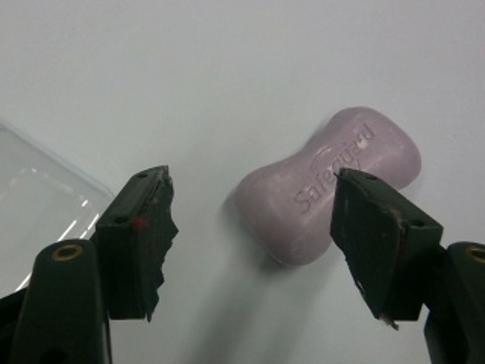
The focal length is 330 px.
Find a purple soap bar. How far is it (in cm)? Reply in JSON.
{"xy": [284, 194], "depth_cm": 14.5}
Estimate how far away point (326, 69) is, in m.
0.216
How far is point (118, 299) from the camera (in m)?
0.076
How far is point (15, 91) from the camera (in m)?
0.223
